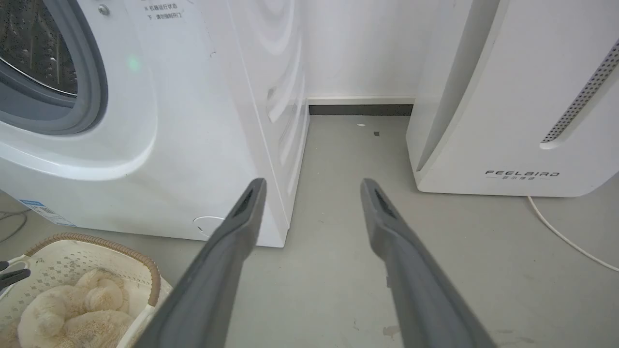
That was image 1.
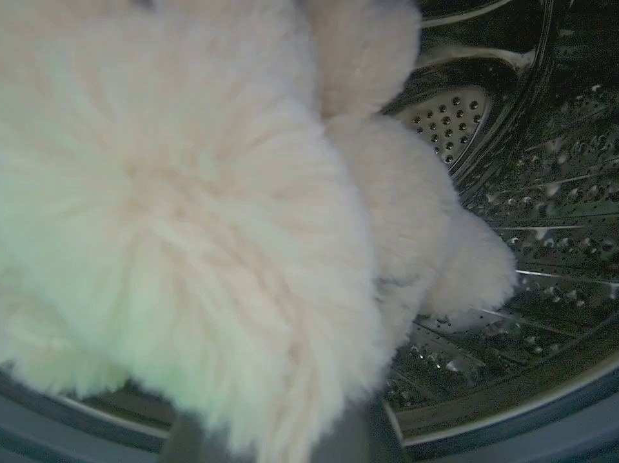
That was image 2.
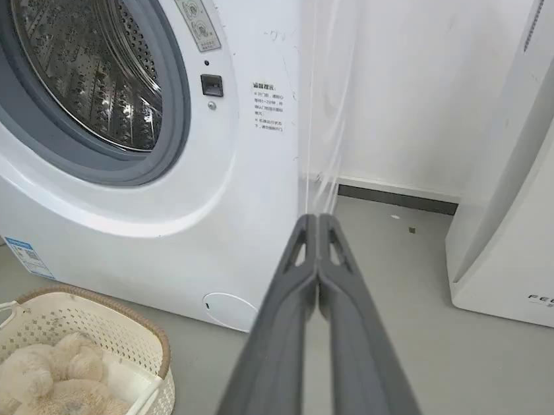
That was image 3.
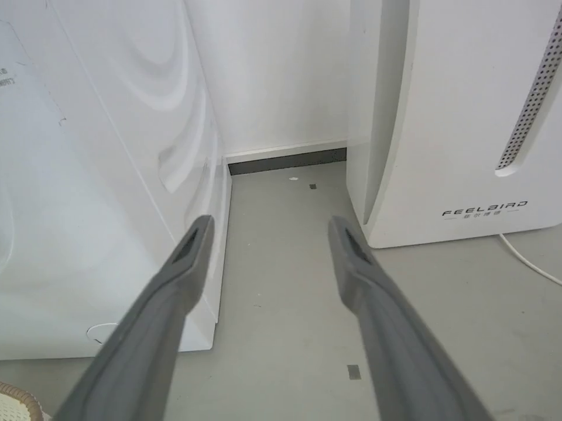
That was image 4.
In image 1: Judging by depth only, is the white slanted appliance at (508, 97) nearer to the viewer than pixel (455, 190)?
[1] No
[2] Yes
2

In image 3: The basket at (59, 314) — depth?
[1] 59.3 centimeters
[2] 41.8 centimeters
1

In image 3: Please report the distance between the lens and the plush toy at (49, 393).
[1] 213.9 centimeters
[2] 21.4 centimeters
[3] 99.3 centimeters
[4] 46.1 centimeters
4

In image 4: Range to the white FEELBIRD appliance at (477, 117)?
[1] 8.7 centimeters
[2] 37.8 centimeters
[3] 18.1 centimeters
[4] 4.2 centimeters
2

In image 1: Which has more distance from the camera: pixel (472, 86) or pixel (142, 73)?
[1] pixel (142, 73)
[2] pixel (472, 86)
2

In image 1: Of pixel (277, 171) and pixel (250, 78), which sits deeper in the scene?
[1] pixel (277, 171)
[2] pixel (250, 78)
1

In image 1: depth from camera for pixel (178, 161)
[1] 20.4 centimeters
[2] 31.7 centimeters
2

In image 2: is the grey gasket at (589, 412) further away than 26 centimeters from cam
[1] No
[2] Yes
1

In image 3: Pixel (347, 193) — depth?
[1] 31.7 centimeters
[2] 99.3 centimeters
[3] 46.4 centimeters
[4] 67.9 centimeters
2

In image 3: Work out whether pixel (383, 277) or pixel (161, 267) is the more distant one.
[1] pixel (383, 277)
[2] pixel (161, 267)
1

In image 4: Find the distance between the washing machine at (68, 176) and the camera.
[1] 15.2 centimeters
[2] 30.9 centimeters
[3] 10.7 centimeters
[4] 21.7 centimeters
4

